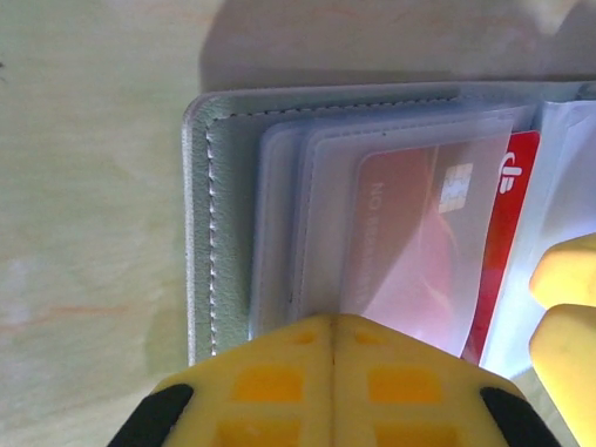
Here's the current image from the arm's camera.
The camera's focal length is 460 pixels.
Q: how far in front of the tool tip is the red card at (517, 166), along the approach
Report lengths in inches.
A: About 1.1 in.
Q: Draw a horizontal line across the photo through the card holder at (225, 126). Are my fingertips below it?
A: Yes.
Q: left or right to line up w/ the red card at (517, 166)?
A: Right.
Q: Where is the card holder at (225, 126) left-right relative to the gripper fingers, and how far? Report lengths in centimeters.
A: Left 1.7 cm.
